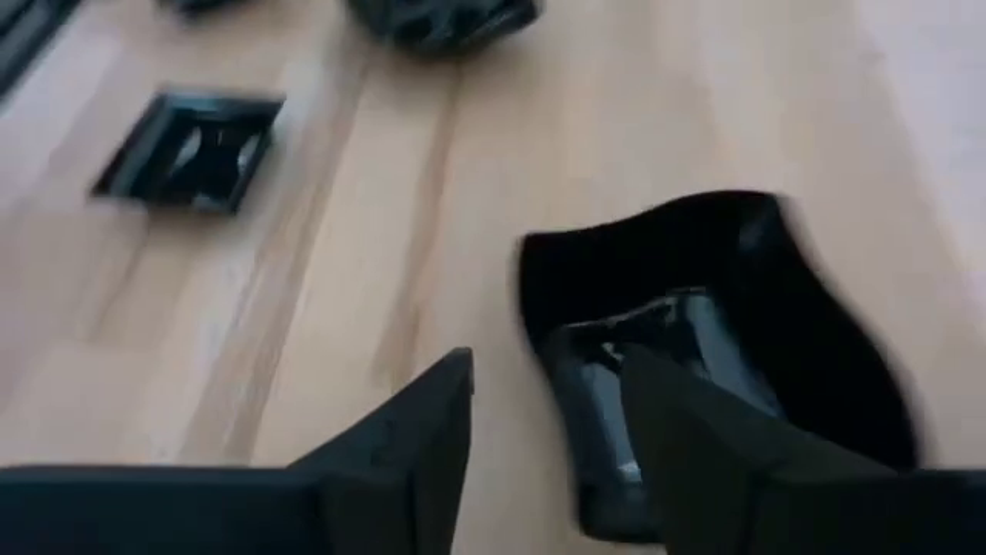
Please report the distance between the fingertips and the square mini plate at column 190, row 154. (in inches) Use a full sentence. The square mini plate at column 190, row 154 is located 7 in from the end effector's fingertips.
